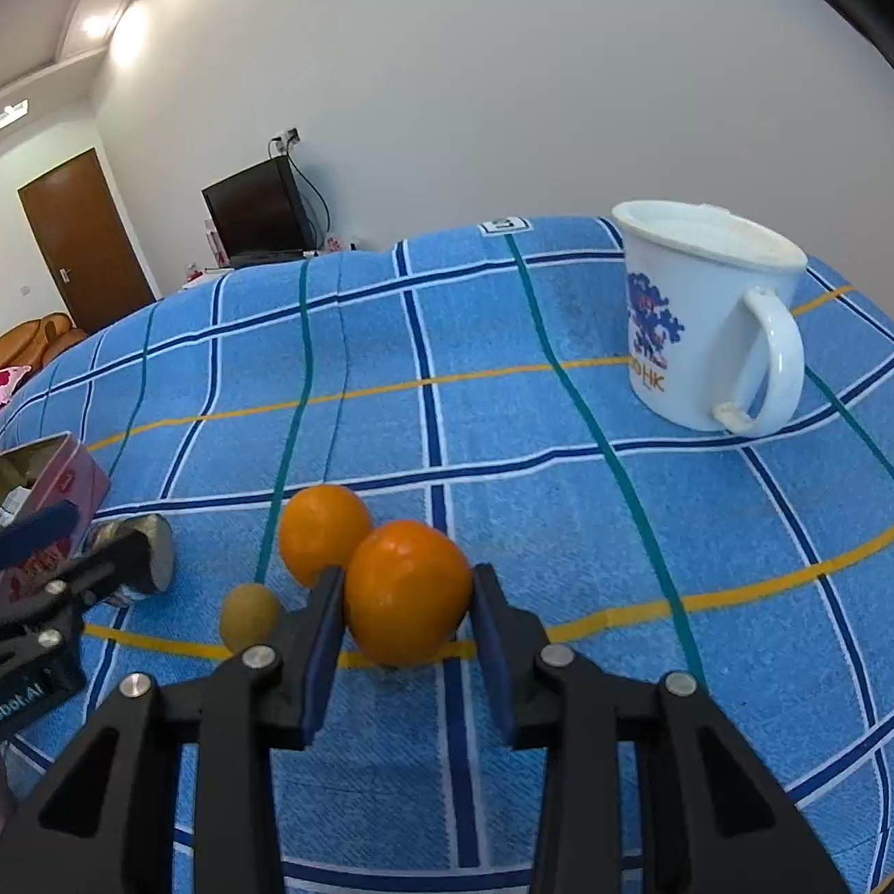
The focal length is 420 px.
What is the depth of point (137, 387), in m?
0.302
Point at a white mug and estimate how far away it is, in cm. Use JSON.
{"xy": [712, 280], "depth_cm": 11.8}
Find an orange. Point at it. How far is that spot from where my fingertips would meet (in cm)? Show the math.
Where the fingertips would meet: pixel (408, 587), depth ≈ 12.9 cm
Orange: pixel (407, 582), depth ≈ 10.0 cm
Ahead = object depth − fingertip depth = 10.0 − 12.9 = -2.9 cm
Right of the fingertips ≈ 0.0 cm
Down from the fingertips ≈ -1.0 cm
Total distance = √(ahead² + right² + down²) = √((-2.9)² + 0.0² + (-1.0)²) = 3.1 cm
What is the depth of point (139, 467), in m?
0.243
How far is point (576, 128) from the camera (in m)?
0.745
